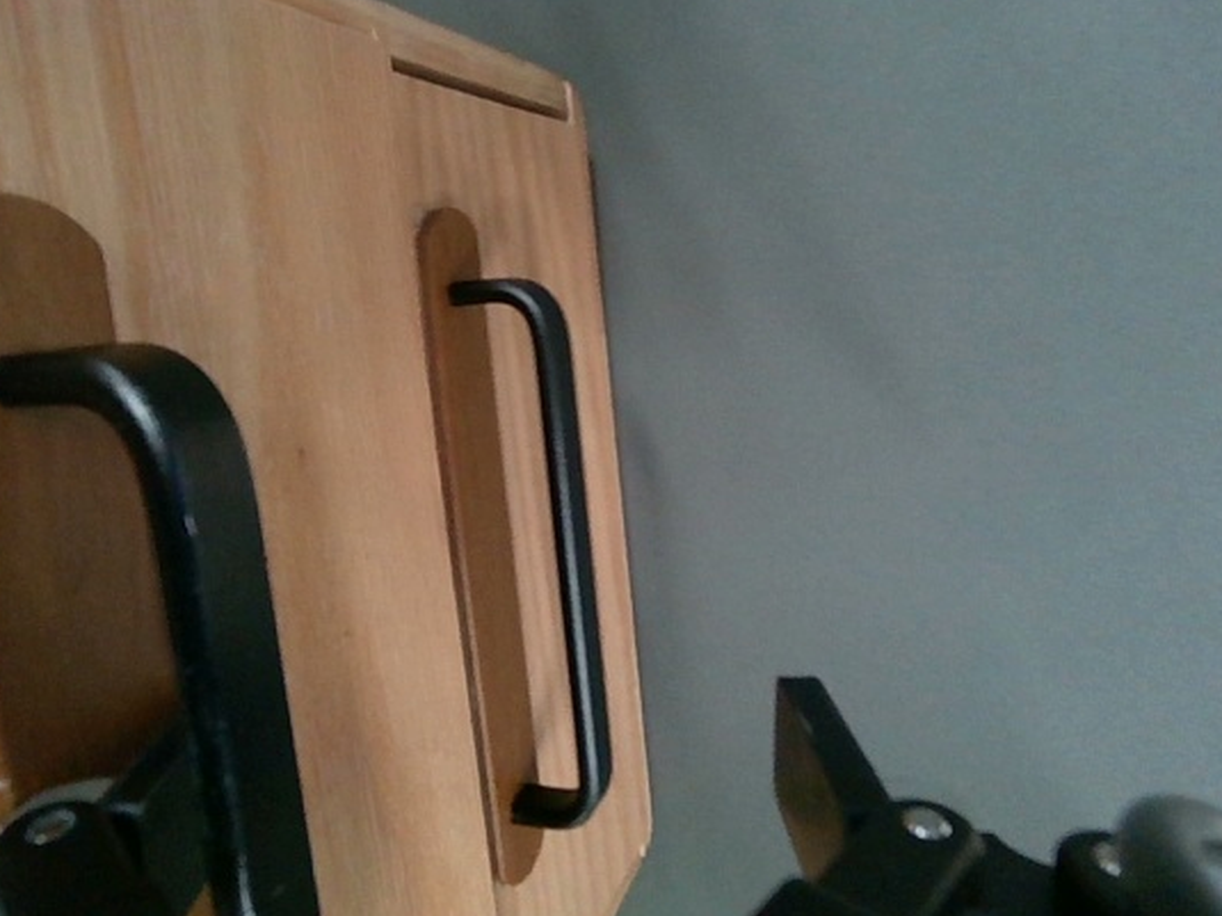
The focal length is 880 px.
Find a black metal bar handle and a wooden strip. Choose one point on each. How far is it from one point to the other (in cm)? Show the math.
Black metal bar handle: at (163, 403), depth ≈ 11.0 cm
Wooden strip: at (44, 563), depth ≈ 12.7 cm
Gap across the image ≈ 3.5 cm
Depth gap = 12.7 − 11.0 = 1.7 cm
Distance = √(gap across the image² + depth gap²) = √(3.5² + 1.7²) = 3.9 cm
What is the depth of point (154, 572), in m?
0.144
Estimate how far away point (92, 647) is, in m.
0.132
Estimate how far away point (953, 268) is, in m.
0.314
